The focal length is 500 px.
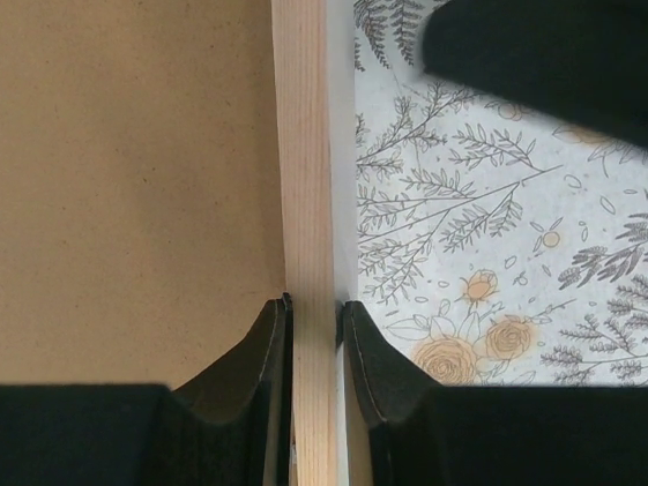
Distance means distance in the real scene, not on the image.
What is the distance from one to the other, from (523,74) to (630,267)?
234 mm

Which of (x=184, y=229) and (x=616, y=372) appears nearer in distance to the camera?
(x=184, y=229)

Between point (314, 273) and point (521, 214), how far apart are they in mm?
176

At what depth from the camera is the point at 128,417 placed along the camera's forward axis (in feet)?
0.108

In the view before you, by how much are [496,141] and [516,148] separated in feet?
0.039

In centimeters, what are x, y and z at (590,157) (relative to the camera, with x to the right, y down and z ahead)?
(14.4, -4.6, 26.5)

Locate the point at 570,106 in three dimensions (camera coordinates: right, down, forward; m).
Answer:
(0.046, -0.025, 0.092)

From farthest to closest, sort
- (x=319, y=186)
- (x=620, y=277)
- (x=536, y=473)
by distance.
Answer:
(x=620, y=277)
(x=319, y=186)
(x=536, y=473)

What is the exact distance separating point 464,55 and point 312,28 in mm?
41

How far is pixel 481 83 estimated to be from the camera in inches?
3.99

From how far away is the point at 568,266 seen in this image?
28.2cm

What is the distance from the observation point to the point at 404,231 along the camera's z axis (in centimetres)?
27.9

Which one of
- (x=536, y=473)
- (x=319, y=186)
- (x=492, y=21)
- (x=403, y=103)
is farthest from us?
(x=403, y=103)

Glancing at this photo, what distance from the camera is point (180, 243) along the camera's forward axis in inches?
5.91

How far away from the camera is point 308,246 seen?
13.9 centimetres

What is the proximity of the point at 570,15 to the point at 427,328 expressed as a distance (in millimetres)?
224

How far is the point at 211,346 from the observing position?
6.62 inches

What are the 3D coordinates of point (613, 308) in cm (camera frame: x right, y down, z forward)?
(17.1, 3.9, 28.8)

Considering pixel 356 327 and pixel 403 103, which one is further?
pixel 403 103

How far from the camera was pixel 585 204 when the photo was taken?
0.892ft

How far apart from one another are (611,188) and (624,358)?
10.7cm

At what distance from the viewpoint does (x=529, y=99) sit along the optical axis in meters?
0.096
